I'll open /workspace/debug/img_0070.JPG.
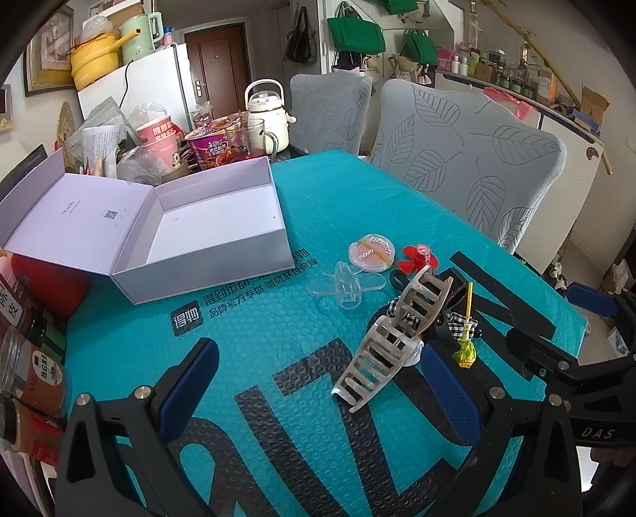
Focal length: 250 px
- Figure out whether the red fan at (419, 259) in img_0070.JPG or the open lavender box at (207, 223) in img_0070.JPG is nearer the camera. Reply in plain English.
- Measured from the camera, the closer of the open lavender box at (207, 223) in img_0070.JPG and the red fan at (419, 259) in img_0070.JPG is the red fan.
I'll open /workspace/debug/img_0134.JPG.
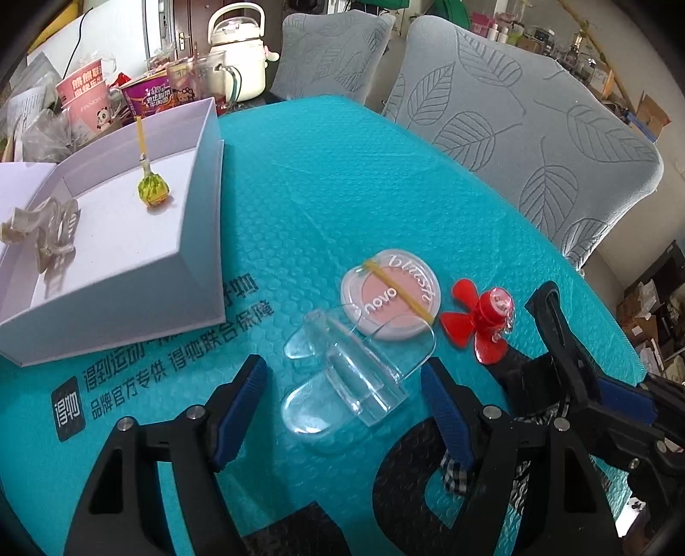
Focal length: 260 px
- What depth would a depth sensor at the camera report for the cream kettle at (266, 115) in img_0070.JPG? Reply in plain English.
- From where the picture was taken, the cream kettle at (266, 115) in img_0070.JPG is about 19.0 inches away.
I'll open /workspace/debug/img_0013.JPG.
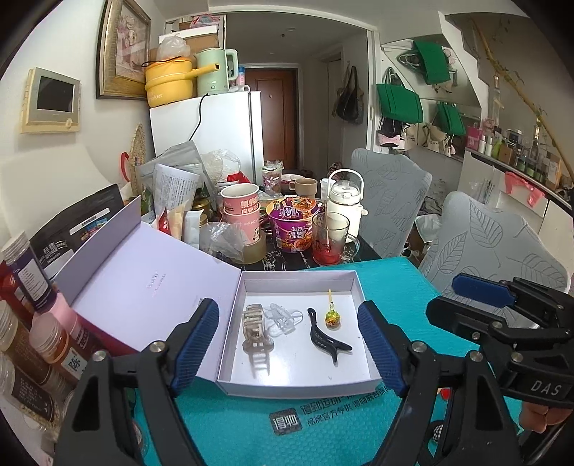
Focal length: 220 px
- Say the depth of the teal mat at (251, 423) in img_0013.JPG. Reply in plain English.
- The distance between the camera and the teal mat at (251, 423) in img_0013.JPG comes out to 8.9 inches.
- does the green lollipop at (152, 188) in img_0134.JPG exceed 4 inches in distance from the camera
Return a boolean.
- true
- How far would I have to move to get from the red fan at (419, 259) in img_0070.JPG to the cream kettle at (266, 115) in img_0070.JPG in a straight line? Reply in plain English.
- The 3D distance between the red fan at (419, 259) in img_0070.JPG and the cream kettle at (266, 115) in img_0070.JPG comes to 18.7 inches.
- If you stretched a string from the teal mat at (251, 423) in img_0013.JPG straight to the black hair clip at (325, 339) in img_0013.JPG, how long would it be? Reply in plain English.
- The estimated distance from the black hair clip at (325, 339) in img_0013.JPG to the teal mat at (251, 423) in img_0013.JPG is 6.9 inches.
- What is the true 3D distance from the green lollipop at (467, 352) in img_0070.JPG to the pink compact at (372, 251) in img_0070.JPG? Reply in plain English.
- The real-world distance between the green lollipop at (467, 352) in img_0070.JPG and the pink compact at (372, 251) in img_0070.JPG is approximately 6.1 inches.
